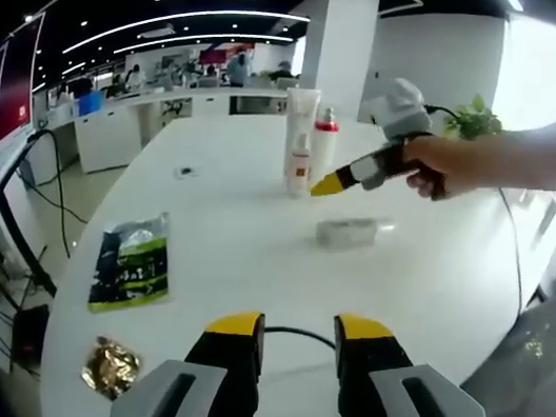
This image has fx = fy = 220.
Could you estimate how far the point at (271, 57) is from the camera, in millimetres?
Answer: 4482mm
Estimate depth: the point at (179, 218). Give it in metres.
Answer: 0.325m
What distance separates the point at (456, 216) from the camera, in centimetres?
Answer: 39.0cm
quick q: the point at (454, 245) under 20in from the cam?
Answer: yes
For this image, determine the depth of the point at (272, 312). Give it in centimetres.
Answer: 20.9cm
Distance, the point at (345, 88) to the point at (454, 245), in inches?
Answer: 104.0in
